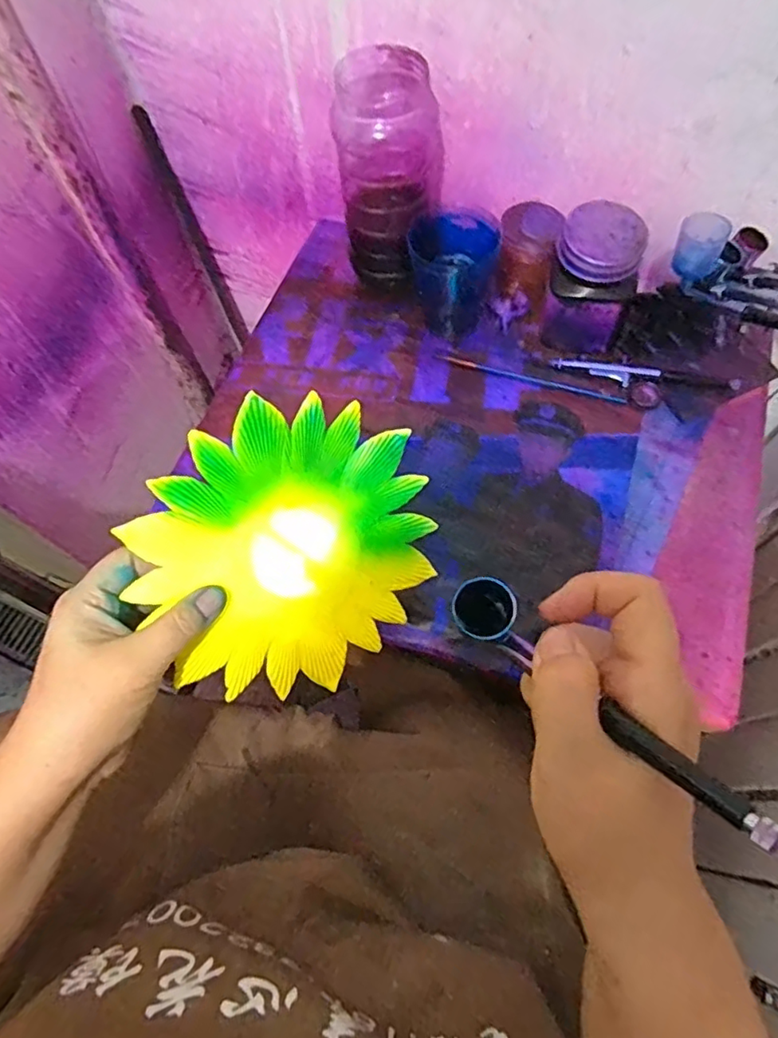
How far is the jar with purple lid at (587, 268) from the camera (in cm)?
48.1
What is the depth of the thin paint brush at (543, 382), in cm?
50.3
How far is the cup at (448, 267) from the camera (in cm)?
51.2
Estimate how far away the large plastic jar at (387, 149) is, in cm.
49.7
